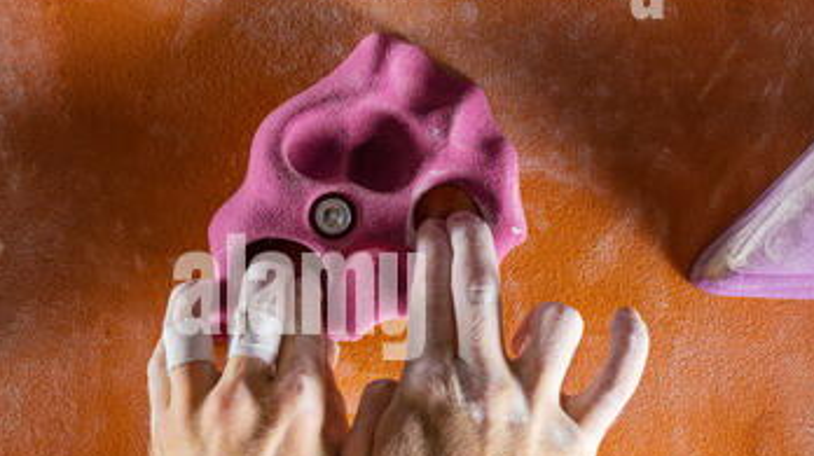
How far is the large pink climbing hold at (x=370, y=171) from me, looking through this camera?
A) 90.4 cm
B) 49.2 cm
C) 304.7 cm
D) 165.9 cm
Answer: B)
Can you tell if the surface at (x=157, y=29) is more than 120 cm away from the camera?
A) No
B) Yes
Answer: A)
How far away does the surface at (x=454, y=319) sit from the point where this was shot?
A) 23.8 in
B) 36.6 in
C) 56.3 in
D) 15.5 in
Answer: D)
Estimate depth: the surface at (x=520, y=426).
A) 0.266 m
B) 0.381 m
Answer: B)
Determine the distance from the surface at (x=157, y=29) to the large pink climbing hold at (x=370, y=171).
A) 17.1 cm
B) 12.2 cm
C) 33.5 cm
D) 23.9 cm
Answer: B)
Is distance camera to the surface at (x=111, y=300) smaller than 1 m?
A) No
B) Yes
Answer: B)
